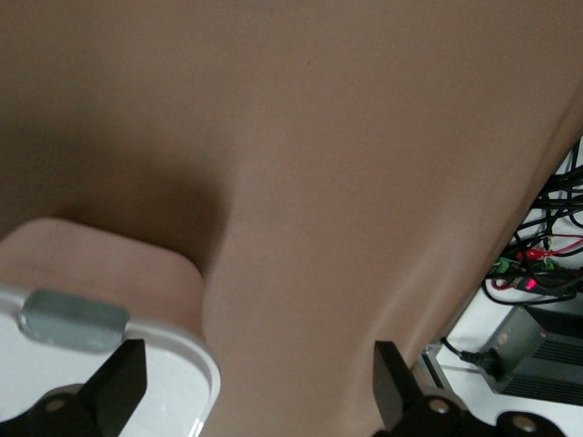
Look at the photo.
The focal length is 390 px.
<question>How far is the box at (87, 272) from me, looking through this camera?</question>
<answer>31.5 centimeters</answer>
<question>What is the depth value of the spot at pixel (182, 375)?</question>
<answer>29.1 centimeters</answer>
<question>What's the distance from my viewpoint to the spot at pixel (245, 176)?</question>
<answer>38.4 centimeters</answer>
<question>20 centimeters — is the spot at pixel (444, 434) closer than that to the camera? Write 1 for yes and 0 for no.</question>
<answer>1</answer>
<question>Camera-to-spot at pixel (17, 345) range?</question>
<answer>26.0 centimeters</answer>
